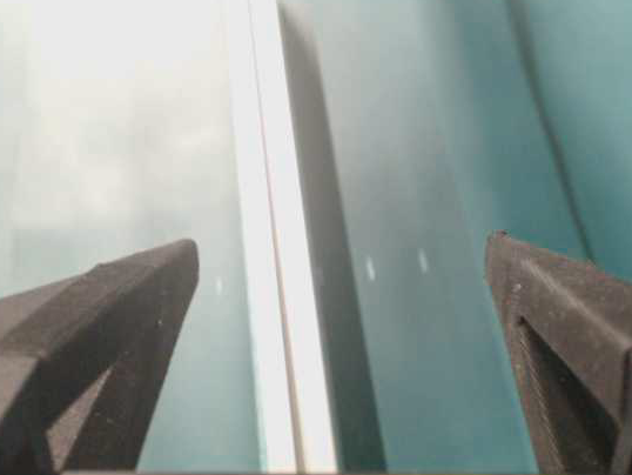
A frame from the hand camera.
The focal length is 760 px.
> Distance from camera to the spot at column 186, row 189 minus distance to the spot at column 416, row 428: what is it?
Depth difference is 9.3 cm.
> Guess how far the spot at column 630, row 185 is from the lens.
The camera is 44.4 cm from the spot at column 630, row 185.
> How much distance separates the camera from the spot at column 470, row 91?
Approximately 49.2 cm.
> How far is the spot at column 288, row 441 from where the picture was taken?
Estimated at 38.6 cm.
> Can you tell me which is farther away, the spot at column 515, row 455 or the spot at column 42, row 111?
The spot at column 42, row 111 is the more distant one.
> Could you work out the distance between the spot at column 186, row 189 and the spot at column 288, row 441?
Straight line: 17.5 cm.
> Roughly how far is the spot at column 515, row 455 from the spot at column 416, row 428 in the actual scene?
The distance is about 4.9 cm.
